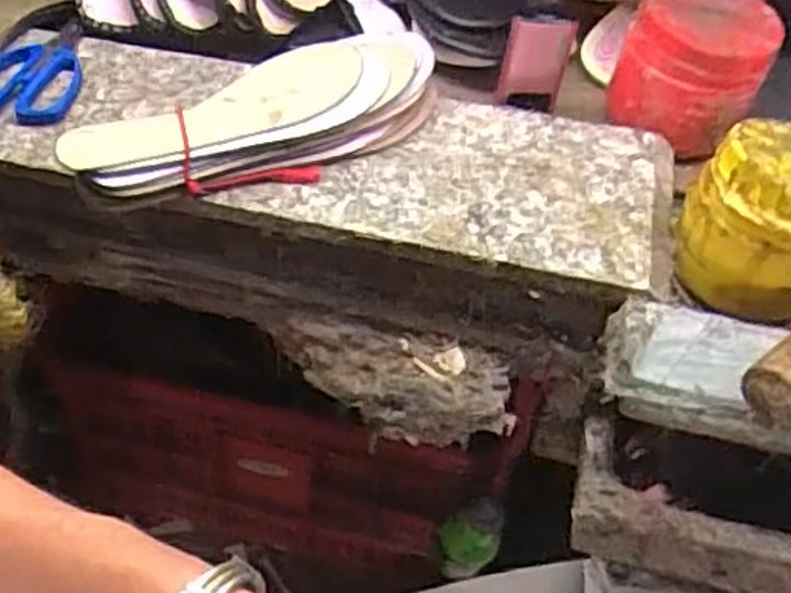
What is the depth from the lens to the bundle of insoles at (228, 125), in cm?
62.4
